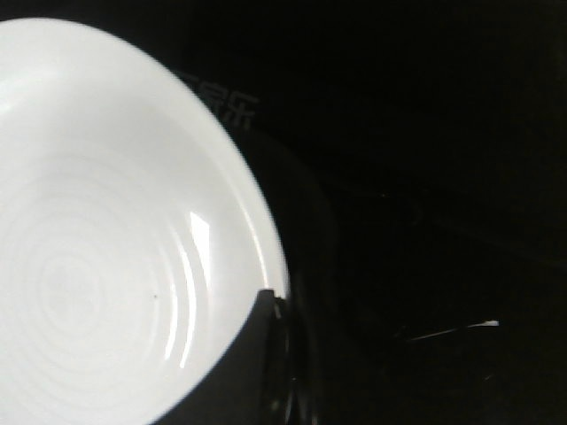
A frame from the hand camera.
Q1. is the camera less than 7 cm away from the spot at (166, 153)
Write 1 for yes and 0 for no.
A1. 0

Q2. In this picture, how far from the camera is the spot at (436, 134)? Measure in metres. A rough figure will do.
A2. ~0.18 m.

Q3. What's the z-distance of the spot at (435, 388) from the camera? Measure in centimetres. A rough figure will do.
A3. ~18 cm.

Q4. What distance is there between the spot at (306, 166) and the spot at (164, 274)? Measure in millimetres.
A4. ~80 mm.

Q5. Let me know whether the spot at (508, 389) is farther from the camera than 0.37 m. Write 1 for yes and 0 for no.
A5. 0

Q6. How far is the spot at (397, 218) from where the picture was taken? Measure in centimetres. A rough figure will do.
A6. ~18 cm.

